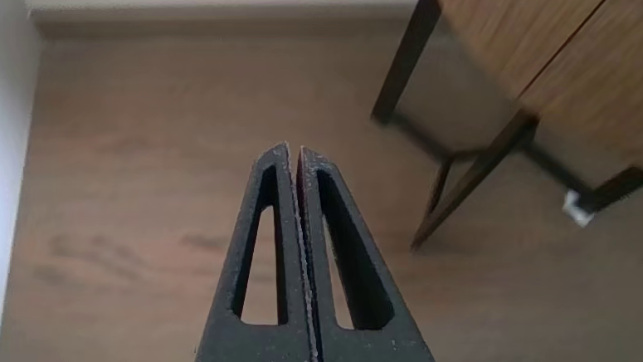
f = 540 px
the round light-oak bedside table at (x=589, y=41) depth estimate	37.7cm
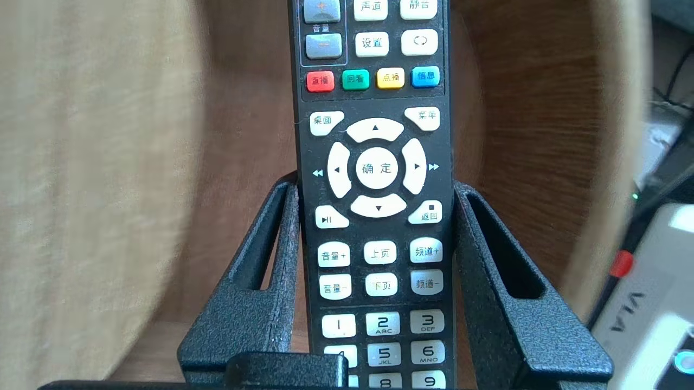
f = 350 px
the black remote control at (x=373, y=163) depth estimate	10.3cm
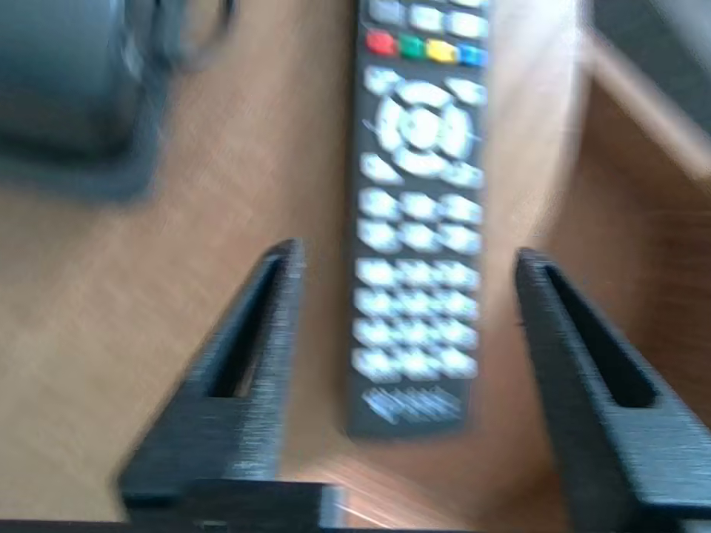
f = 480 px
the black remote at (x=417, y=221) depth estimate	18.1cm
